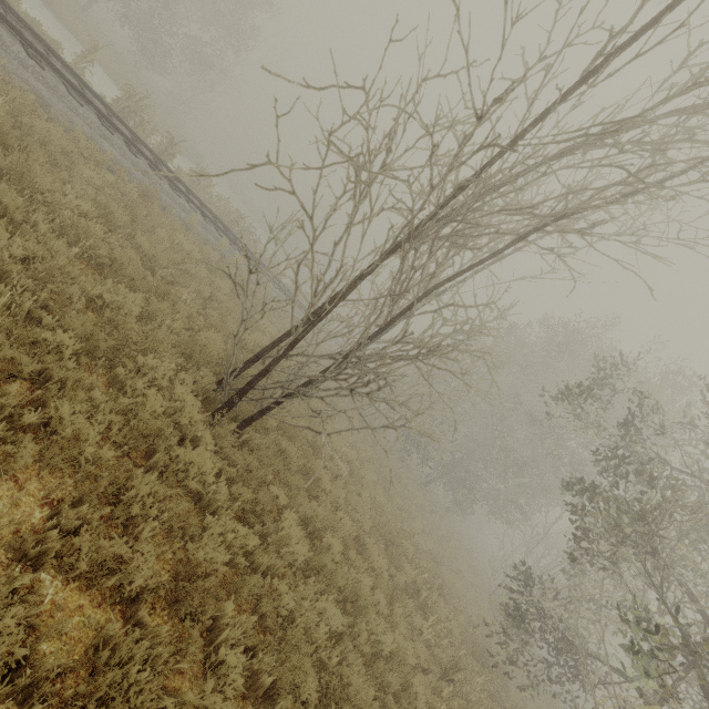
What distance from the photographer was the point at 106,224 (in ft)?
24.1

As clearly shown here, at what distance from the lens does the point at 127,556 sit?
131 inches

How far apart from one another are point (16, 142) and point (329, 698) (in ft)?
30.8

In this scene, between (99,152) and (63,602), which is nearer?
(63,602)

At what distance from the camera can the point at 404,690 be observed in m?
6.64

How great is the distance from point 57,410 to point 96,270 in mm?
3994

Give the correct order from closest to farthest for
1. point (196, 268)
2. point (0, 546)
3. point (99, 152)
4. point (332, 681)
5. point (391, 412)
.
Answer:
point (0, 546) → point (332, 681) → point (99, 152) → point (196, 268) → point (391, 412)

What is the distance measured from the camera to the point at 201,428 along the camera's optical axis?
17.9 ft

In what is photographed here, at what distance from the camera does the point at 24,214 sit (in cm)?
496

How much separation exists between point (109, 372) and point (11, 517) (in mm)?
2781

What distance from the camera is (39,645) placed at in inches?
93.3

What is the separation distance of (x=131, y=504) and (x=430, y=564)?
11.6 metres

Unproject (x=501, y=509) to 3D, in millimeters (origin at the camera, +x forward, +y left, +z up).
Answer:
(25641, -10617, -11178)

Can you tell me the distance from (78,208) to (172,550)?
6764mm

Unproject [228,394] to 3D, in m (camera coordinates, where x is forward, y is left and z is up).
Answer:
(7.44, 2.64, -0.85)

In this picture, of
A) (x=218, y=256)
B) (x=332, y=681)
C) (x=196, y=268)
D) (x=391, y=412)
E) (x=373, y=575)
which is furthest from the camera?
(x=391, y=412)

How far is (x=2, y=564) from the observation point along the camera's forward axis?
2713 millimetres

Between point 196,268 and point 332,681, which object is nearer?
point 332,681

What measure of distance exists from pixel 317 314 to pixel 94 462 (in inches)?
166

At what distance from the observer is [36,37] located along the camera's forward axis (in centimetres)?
950

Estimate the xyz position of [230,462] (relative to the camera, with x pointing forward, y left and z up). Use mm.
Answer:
(6082, 2119, -1853)

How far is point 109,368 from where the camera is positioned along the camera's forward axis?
5133 mm

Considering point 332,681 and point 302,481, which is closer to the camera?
point 332,681
